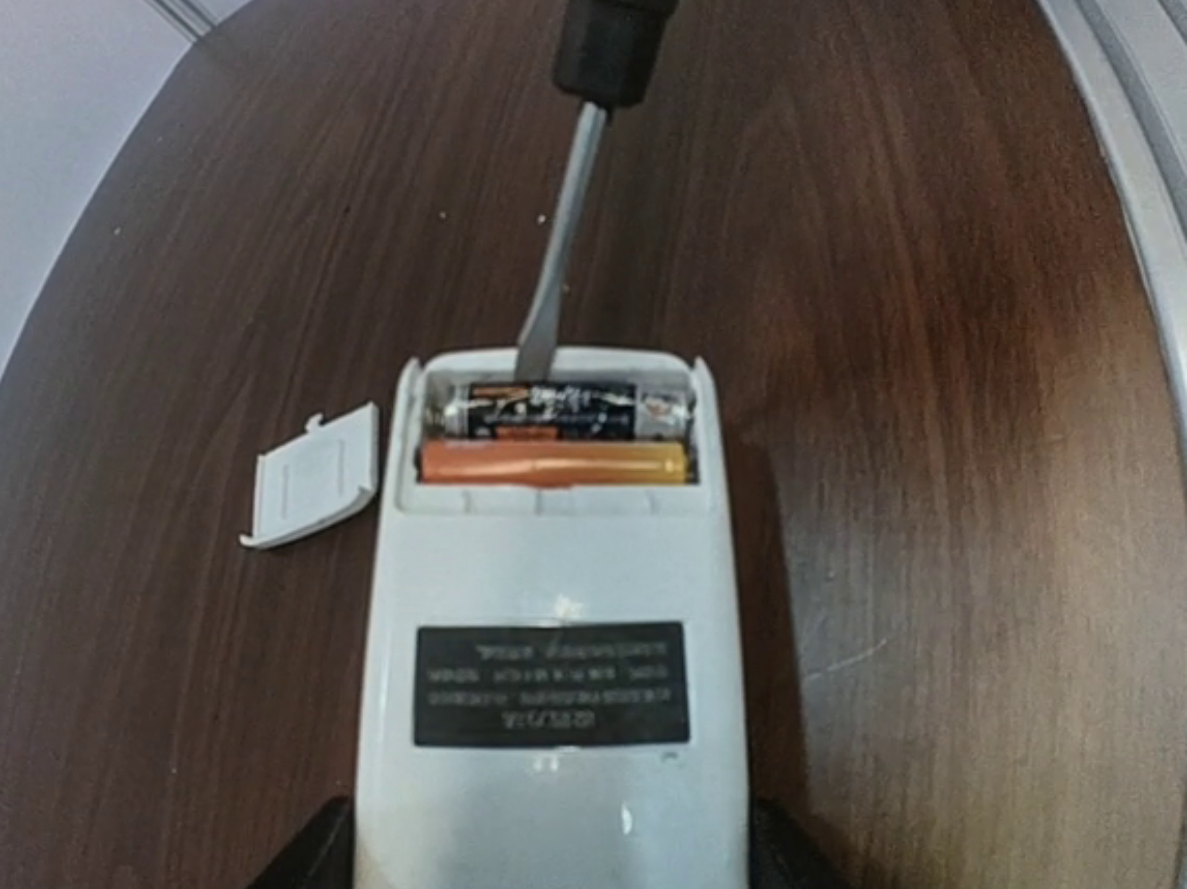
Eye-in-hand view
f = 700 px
Input: Guess how far the orange battery at pixel 452,463 is from the lens. (Unit: inches) Digits only.
Output: 4.3
Input: Could you tell me how long the dark battery at pixel 485,411 is in the real world? (Unit: inches) Digits only.
Output: 1.7
Input: what is distance of the dark battery at pixel 485,411 to the camera
(Unit: inches) Digits only.
Output: 4.6
